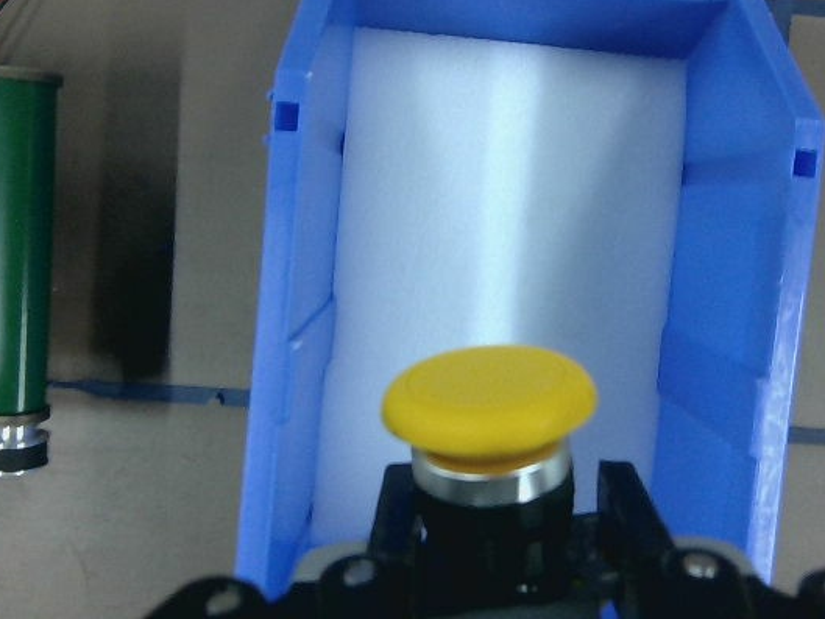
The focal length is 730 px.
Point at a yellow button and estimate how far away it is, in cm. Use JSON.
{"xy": [485, 404], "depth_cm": 14.1}
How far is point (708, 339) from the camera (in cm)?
32.6
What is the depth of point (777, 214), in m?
0.277
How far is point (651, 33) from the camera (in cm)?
35.5
